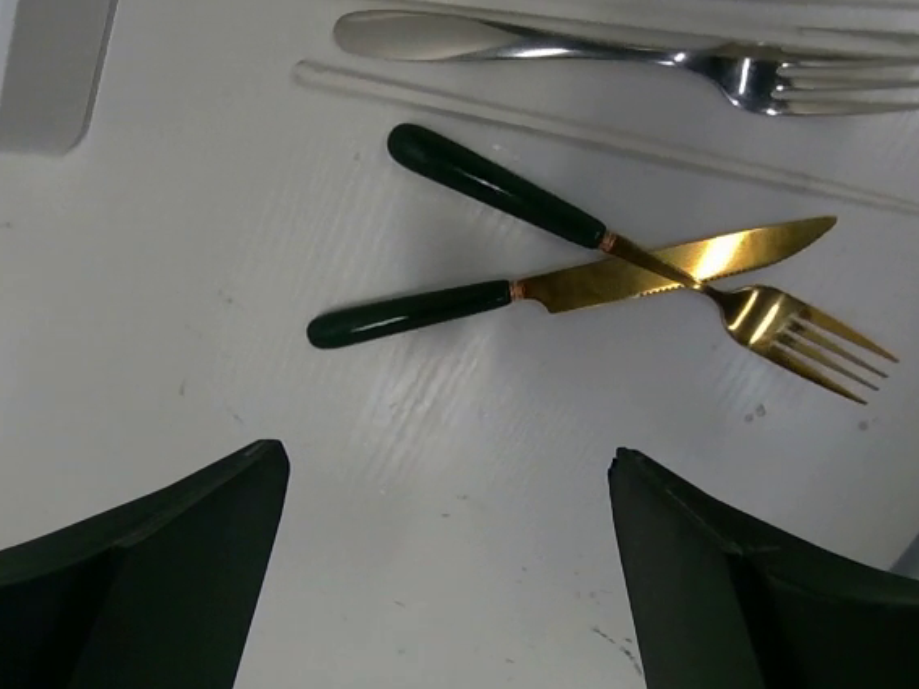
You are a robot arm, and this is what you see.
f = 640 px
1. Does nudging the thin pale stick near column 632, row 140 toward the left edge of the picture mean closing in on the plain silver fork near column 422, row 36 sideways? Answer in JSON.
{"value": "yes"}
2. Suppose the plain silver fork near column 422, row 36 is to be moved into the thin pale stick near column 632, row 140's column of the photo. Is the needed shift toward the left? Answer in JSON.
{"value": "no"}
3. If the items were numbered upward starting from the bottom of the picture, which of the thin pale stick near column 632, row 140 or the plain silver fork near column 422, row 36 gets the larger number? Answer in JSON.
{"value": "the plain silver fork"}
